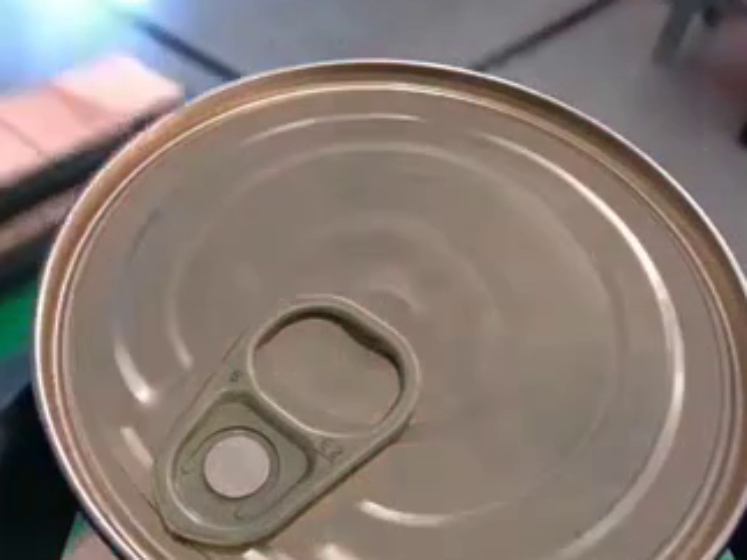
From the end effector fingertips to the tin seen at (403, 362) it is 2.1 cm.
